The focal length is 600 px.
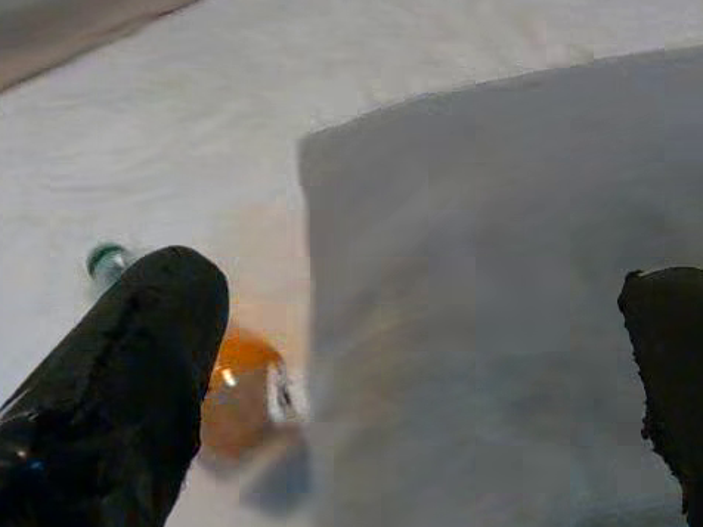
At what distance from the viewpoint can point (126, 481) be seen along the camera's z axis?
0.219ft

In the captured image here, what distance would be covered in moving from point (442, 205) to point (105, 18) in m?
0.75

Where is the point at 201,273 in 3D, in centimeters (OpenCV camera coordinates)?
(-2.4, 0.2, 9.8)

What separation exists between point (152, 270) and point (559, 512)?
12.4 centimetres

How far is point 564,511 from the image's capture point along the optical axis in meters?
0.16

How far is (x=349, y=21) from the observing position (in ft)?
2.54

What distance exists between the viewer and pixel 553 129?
216mm

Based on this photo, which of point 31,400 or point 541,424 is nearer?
point 31,400

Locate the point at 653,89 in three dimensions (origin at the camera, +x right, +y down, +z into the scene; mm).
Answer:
(117, -68, 223)

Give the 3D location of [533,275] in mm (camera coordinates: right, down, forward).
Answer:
(54, 3, 175)

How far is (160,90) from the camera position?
66.8 centimetres

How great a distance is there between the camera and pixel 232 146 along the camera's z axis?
55.3 centimetres

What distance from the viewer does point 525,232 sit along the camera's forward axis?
0.18m

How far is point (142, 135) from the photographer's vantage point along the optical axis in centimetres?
58.8

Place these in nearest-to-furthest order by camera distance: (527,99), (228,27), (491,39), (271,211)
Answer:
(527,99)
(271,211)
(491,39)
(228,27)

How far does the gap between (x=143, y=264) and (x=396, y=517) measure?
115 millimetres

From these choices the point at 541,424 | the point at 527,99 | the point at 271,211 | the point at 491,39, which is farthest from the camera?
the point at 491,39

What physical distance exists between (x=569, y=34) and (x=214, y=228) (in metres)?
0.48

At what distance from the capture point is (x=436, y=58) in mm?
662

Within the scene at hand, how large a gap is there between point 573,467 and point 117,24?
0.84m

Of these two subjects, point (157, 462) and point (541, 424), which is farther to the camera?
point (541, 424)

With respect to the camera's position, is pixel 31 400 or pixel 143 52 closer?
pixel 31 400

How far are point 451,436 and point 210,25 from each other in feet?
2.54
